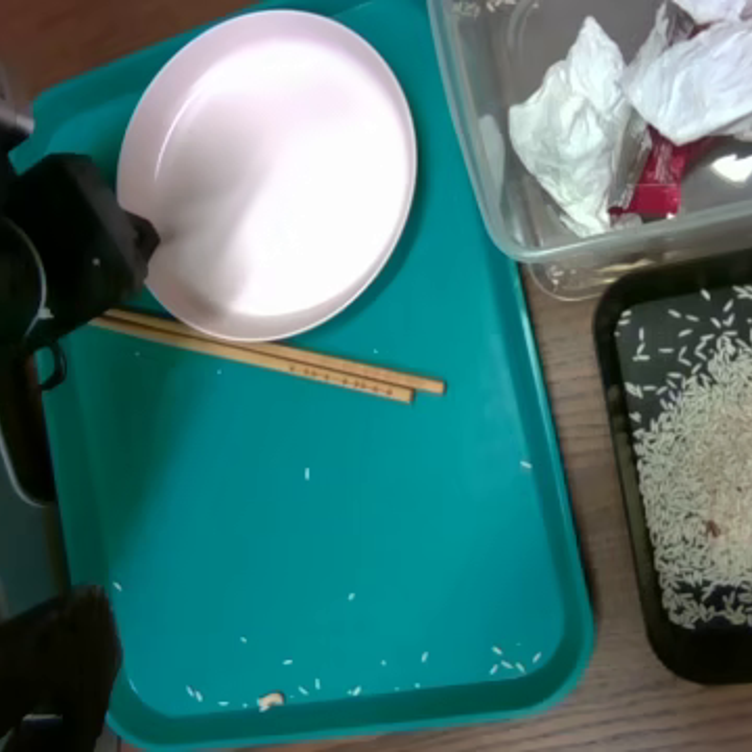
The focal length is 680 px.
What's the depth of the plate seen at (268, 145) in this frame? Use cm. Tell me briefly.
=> Its depth is about 39.9 centimetres.
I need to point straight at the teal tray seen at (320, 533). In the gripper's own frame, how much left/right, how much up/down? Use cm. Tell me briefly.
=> You'd move 6.8 centimetres to the left and 17.2 centimetres down.
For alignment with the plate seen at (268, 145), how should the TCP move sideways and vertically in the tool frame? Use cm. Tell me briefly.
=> Slide 10.2 centimetres to the left and 2.8 centimetres up.
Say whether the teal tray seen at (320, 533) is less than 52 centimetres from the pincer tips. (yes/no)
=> Yes
